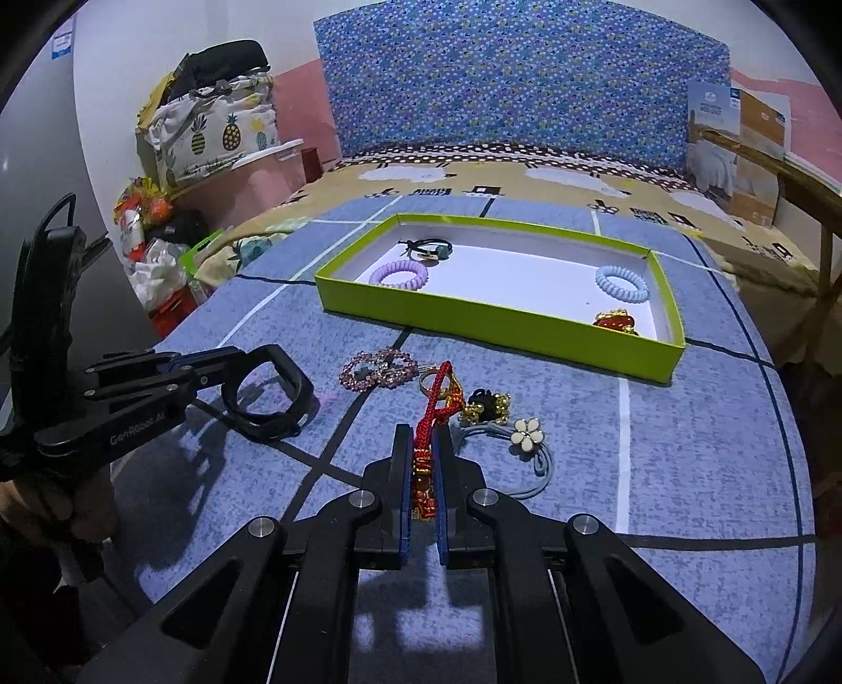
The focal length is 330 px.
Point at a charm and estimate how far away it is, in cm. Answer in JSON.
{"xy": [527, 435], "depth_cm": 15.0}
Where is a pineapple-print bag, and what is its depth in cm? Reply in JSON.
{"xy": [206, 129], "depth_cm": 70.8}
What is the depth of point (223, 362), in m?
0.169
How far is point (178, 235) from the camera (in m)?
0.840
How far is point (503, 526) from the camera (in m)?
0.068
